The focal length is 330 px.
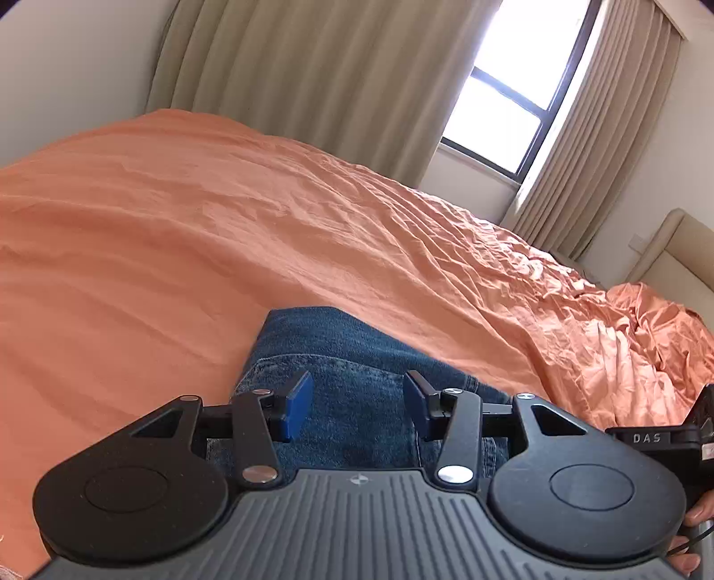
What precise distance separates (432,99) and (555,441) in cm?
149.9

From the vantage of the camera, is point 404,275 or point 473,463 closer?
point 473,463

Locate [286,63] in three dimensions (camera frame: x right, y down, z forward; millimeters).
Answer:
(-333, -993, 1123)

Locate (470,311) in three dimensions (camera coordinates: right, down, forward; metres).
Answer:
(0.137, 0.019, 0.416)

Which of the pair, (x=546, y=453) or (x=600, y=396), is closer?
(x=546, y=453)

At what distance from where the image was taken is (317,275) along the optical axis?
1.159 ft

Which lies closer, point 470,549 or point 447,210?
point 470,549

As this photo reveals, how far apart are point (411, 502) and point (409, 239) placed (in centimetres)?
50.7

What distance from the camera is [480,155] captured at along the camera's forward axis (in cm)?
158.2

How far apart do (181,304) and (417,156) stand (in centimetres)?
137.5

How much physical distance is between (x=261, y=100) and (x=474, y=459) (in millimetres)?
1514

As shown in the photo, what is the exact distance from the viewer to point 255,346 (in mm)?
229

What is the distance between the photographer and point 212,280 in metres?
0.272

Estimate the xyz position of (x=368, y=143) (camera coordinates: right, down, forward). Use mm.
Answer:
(17, -679, 1364)

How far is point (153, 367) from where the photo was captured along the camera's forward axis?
186 mm

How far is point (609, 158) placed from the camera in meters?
1.276

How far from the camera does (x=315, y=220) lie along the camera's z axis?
1.507 ft

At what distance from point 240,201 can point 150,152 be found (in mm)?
215

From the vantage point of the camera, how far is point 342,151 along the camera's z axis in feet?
4.451

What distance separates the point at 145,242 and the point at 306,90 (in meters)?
1.243

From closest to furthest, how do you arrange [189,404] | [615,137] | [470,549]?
1. [470,549]
2. [189,404]
3. [615,137]

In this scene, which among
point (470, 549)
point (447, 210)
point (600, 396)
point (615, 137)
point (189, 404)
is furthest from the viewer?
point (615, 137)

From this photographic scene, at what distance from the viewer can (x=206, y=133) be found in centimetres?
59.4
